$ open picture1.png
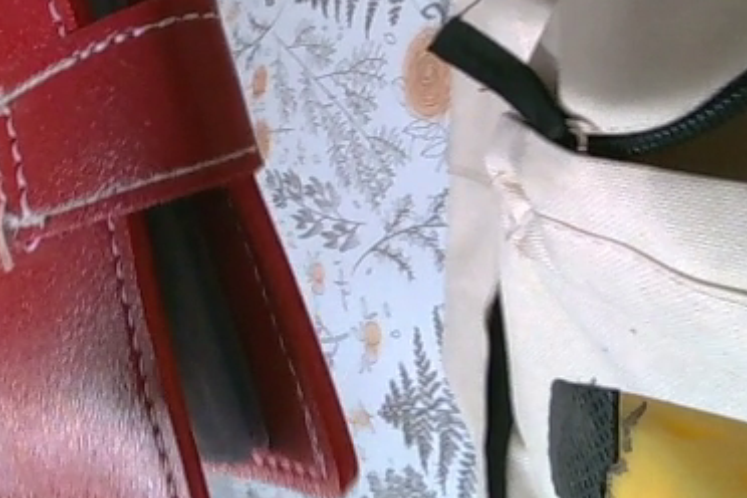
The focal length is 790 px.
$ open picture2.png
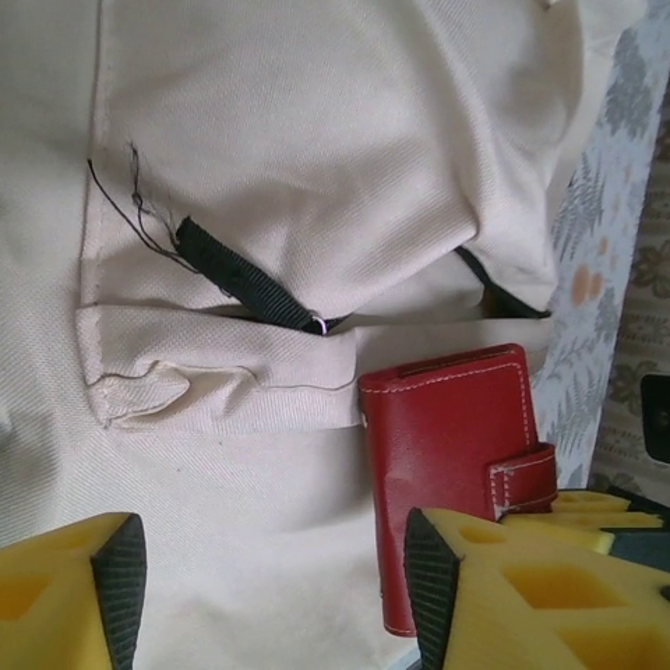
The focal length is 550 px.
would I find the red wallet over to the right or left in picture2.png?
Right
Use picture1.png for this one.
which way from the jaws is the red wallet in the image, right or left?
Left
